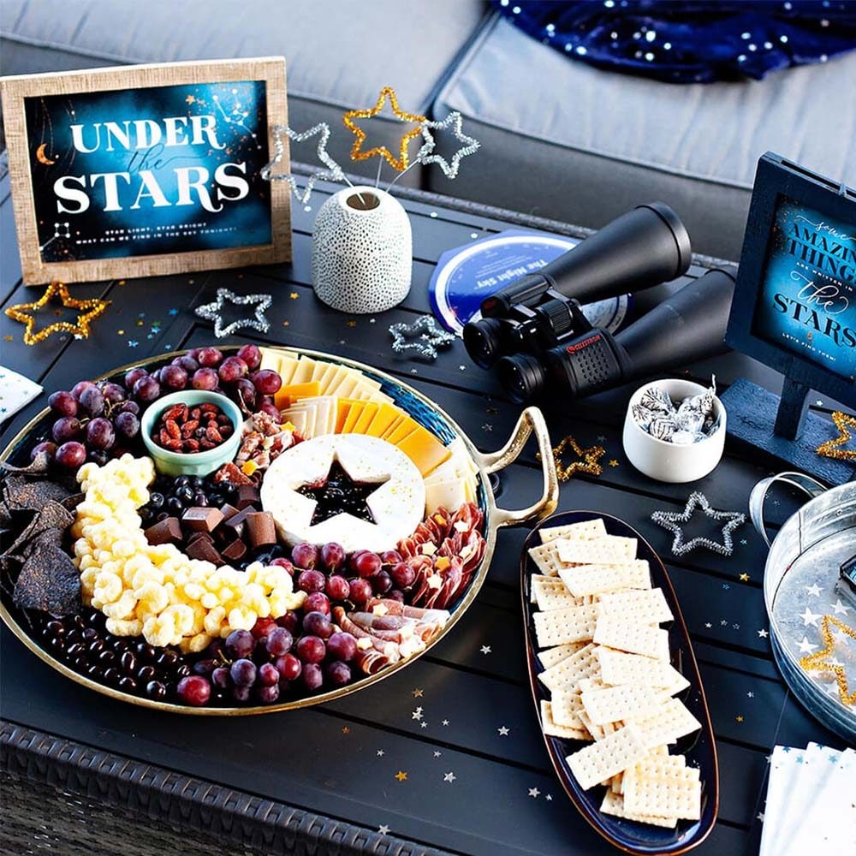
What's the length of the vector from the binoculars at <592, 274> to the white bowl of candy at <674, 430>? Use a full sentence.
The binoculars at <592, 274> and the white bowl of candy at <674, 430> sit about 0.22 m from each other.

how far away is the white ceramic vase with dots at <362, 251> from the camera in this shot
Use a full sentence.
The z-distance from the camera to the white ceramic vase with dots at <362, 251> is 1.80 m.

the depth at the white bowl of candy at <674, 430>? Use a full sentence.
The camera depth at the white bowl of candy at <674, 430> is 1.69 m.

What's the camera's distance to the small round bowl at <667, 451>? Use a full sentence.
The picture puts the small round bowl at <667, 451> at a depth of 1.68 m.

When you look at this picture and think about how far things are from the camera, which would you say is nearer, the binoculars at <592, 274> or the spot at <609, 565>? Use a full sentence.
From the camera's viewpoint, the closer of the binoculars at <592, 274> and the spot at <609, 565> is the spot at <609, 565>.

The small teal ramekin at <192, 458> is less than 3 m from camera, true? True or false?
true

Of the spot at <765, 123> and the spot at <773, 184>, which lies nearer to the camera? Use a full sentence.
Comparing the spot at <765, 123> with the spot at <773, 184>, the nearer to the camera is the spot at <773, 184>.

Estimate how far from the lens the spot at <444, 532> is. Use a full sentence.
The camera depth at the spot at <444, 532> is 1.60 m.

